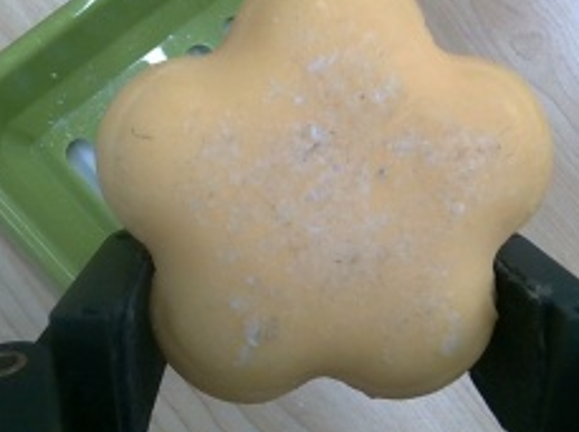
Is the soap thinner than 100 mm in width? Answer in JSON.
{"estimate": true}
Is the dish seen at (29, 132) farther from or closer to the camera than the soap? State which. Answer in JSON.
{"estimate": "farther"}
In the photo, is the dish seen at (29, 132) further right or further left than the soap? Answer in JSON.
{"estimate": "left"}
